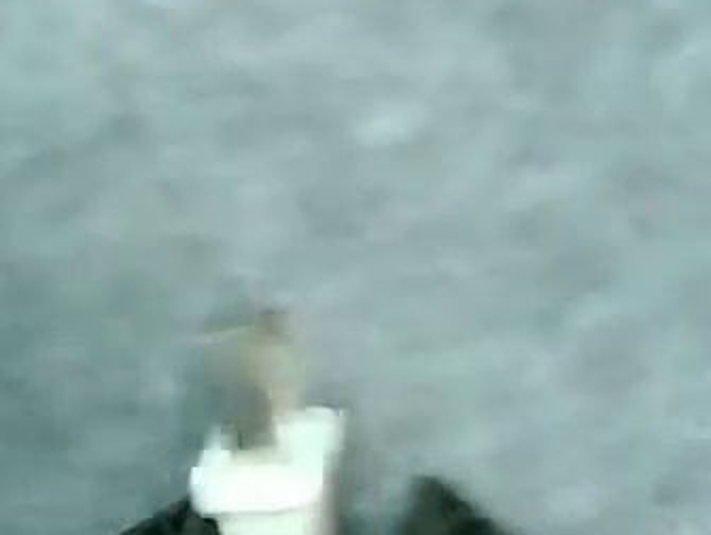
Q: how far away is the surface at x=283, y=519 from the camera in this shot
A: 9.9 centimeters
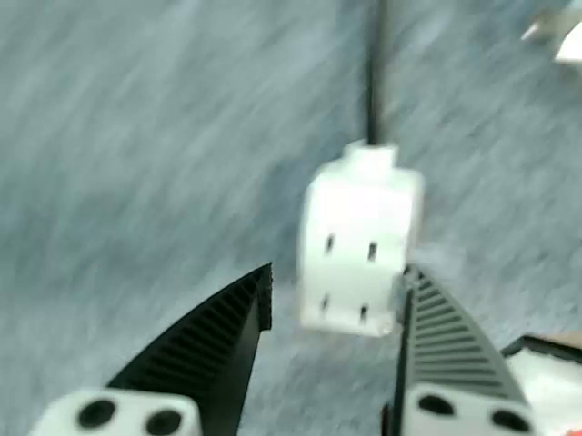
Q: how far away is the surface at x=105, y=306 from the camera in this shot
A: 14.3 centimeters
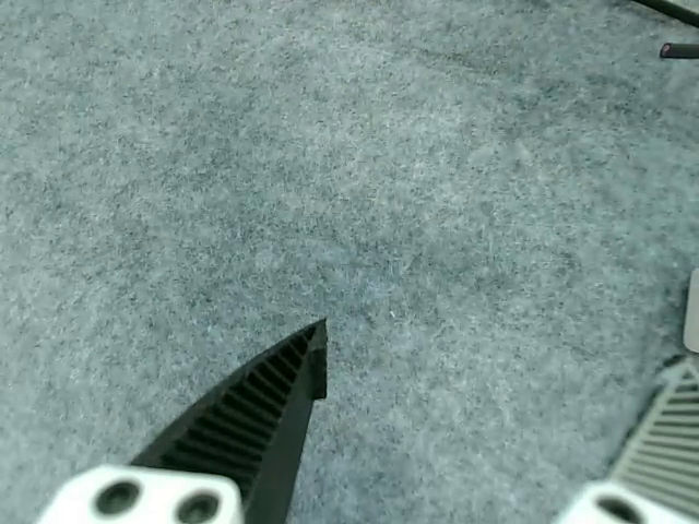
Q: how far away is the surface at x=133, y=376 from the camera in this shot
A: 20.3 centimeters
